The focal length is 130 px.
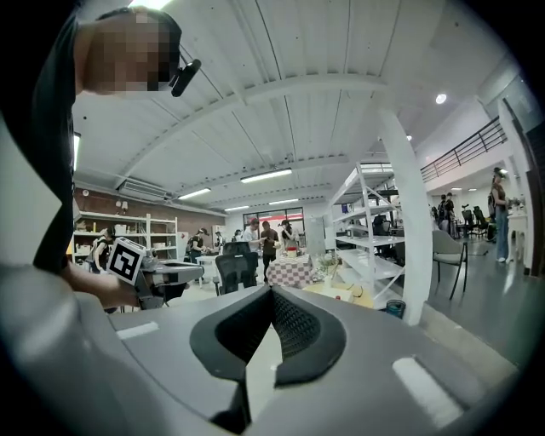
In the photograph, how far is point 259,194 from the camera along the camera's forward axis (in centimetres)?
487.8

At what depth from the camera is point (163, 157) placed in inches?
77.45

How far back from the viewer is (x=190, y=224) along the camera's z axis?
15.615ft

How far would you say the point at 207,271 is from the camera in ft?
11.449

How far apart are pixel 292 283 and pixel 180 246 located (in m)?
3.869

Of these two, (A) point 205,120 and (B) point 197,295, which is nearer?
(A) point 205,120

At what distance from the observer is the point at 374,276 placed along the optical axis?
1.180 meters

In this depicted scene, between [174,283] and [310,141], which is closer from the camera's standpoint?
[174,283]

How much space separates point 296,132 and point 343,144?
3.541ft

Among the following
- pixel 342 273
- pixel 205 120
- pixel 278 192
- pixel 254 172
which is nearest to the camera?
pixel 205 120

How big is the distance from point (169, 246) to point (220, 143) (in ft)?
11.300

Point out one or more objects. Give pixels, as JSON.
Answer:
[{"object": "white pillar", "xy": [407, 229]}]

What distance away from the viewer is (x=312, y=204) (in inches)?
204.40

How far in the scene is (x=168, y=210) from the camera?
12.967 feet

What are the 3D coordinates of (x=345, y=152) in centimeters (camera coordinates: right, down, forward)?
(164.7, -156.4, 246.1)

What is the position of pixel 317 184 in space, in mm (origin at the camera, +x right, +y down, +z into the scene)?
(1630, -1340, 4409)

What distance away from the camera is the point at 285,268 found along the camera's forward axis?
6.330 feet

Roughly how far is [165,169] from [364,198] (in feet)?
12.522
